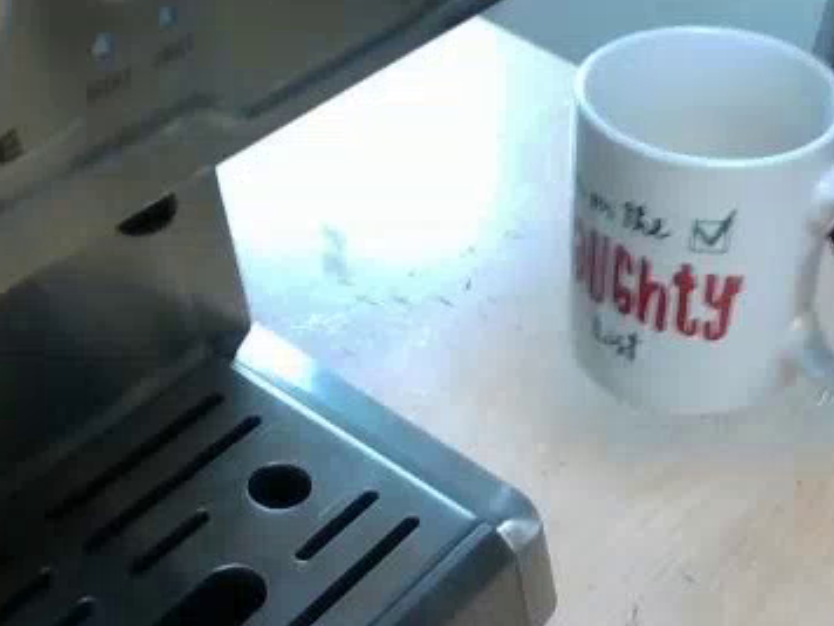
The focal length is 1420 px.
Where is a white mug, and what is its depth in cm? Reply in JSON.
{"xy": [713, 184], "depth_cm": 39.2}
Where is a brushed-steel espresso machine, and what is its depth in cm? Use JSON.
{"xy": [130, 547], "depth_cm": 39.8}
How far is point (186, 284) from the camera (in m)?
0.432
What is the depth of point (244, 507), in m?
0.412
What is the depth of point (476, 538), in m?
0.416
